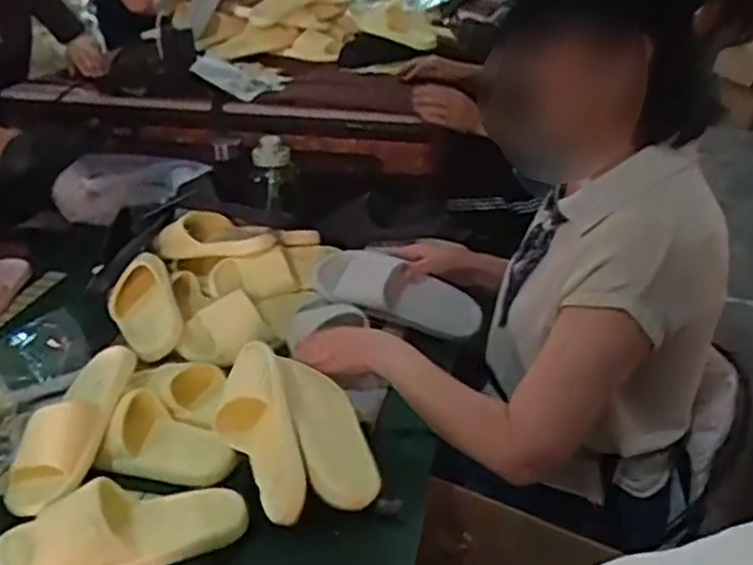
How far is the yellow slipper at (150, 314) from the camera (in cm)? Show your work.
Opposite edges: (124, 270), (173, 349)
Actual span parallel to the image plane ≈ 14.6 cm
Span in pixels = sqrt((173 - 124)^2 + (349 - 270)^2) = 93 px
Focal length ≈ 710 px
Depth = focal length * actual span / span in pixels = 710 * 14.6 / 93 = 111.5 cm
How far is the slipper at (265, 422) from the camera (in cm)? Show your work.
Opposite edges: (243, 345), (290, 525)
Actual span parallel to the image plane ≈ 21.4 cm
Span in pixels = sqrt((290 - 243)^2 + (525 - 345)^2) = 186 px
Depth = focal length * actual span / span in pixels = 710 * 21.4 / 186 = 81.7 cm
